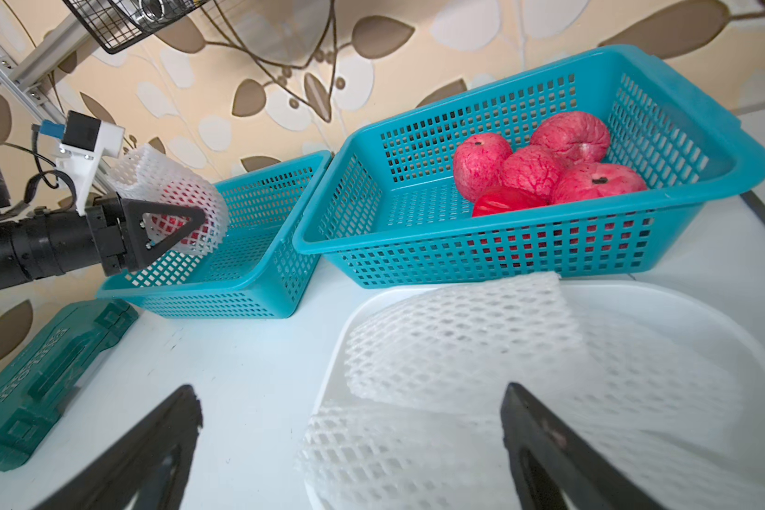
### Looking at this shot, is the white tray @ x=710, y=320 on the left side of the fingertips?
No

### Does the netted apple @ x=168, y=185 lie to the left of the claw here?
Yes

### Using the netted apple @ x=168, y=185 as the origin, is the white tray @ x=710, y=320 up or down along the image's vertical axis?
Down

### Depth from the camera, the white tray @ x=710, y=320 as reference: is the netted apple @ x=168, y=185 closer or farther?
Farther

